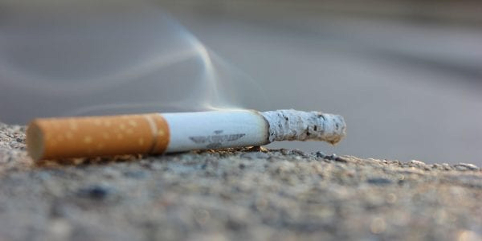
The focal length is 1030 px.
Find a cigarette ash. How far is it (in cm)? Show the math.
Location: (304, 126)
Endpoints: (268, 122), (345, 128)
Apparent span = √((345 - 268)² + (128 - 122)²) = 77 px
True span ≈ 1.7 cm
Distance from the camera = focal length · true span / apparent span = 1030 · 1.7 / 77 = 22.7 cm
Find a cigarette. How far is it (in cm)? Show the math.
Location: (176, 131)
Endpoints: (26, 138), (344, 124)
Apparent span = √((344 - 26)² + (138 - 124)²) = 318 px
True span ≈ 6.2 cm
Distance from the camera = focal length · true span / apparent span = 1030 · 6.2 / 318 = 20.1 cm
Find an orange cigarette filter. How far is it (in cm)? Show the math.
Location: (97, 136)
Endpoints: (26, 139), (168, 132)
Apparent span = √((168 - 26)² + (139 - 132)²) = 142 px
True span ≈ 2.6 cm
Distance from the camera = focal length · true span / apparent span = 1030 · 2.6 / 142 = 18.9 cm
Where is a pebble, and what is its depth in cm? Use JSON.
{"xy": [95, 192], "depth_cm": 16.9}
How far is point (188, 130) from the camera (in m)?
0.203
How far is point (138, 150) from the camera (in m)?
0.196
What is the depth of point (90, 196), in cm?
16.8
